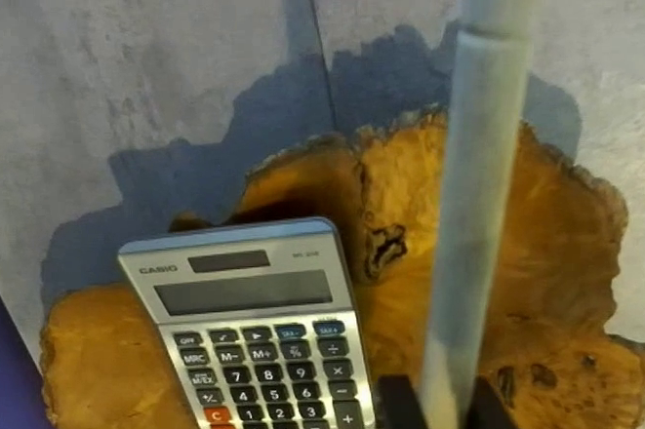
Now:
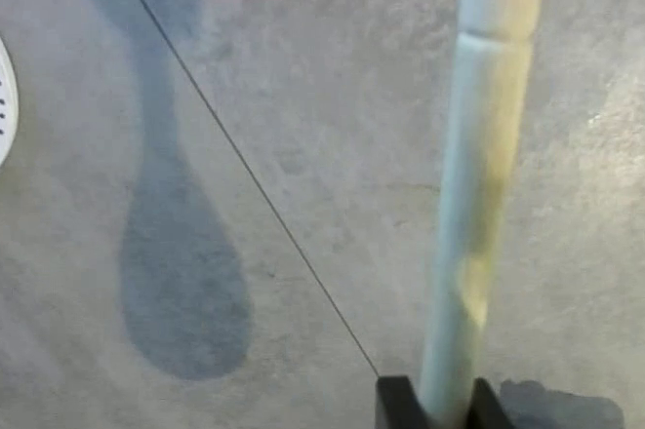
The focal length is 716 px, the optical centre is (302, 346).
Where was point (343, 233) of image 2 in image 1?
out of view
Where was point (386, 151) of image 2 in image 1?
out of view
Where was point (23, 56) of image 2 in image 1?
out of view
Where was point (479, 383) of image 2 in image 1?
on the gripper
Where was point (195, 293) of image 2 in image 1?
out of view
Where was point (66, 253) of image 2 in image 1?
out of view
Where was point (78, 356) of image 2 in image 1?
out of view
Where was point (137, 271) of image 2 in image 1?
out of view
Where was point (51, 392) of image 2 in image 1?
out of view
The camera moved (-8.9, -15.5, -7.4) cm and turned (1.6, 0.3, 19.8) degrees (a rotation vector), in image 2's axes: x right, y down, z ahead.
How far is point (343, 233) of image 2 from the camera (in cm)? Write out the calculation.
Match in image 1: out of view, so can't triangulate
Estimated depth ≈ 32.7 cm
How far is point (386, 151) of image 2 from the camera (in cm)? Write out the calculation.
Match in image 1: out of view, so can't triangulate
Estimated depth ≈ 30.3 cm
